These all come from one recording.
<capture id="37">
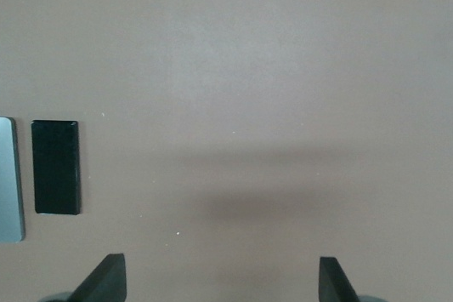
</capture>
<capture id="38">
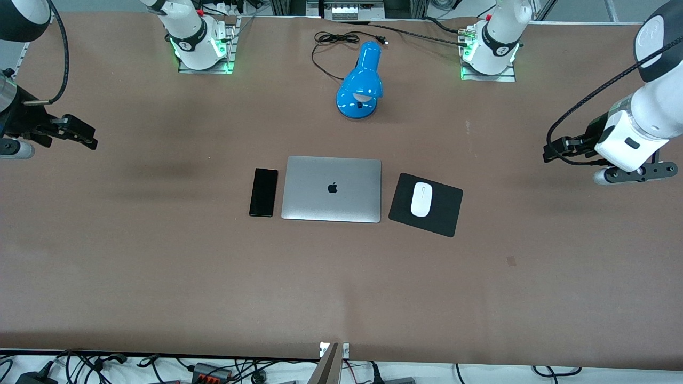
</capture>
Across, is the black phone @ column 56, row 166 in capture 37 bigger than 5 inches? no
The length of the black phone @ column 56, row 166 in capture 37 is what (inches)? 6.1 inches
